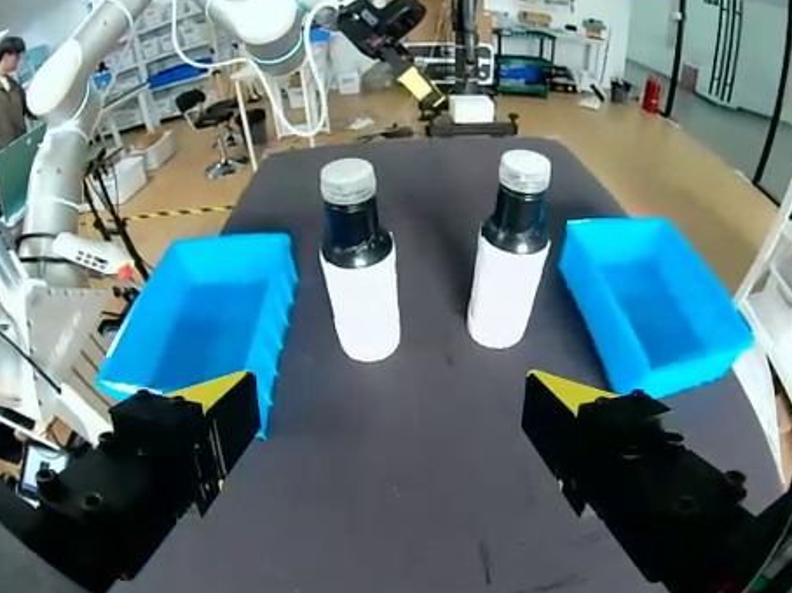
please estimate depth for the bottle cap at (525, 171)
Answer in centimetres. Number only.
26.0
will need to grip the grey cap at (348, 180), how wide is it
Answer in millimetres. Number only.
40
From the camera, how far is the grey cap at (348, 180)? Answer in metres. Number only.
0.251
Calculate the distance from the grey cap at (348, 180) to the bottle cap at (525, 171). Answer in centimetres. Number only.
12.9
